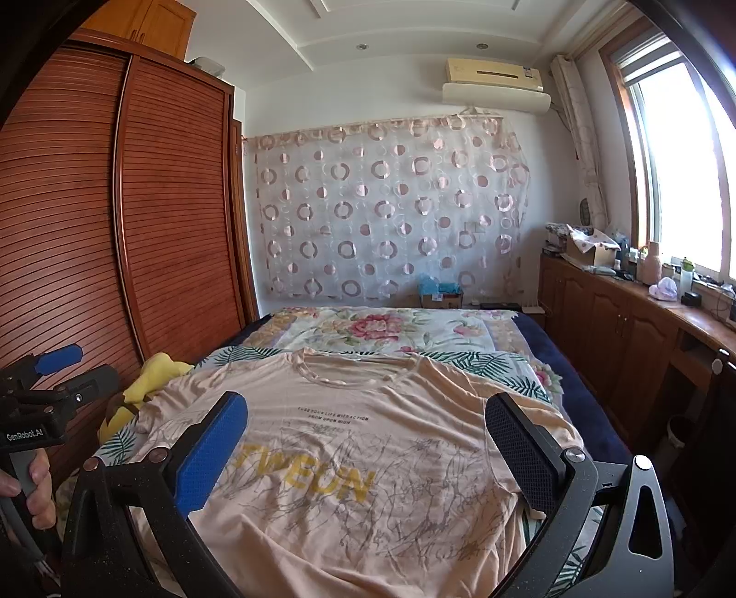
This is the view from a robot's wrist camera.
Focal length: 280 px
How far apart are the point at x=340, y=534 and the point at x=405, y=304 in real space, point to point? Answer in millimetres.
2077 mm.
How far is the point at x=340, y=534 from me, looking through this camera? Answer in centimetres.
20.2 cm.
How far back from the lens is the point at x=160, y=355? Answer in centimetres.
62.5 cm.
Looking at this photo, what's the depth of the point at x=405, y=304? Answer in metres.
2.231 m.
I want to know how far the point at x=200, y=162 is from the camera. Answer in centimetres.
100.9 cm.
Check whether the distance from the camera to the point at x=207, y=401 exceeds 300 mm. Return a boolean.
True
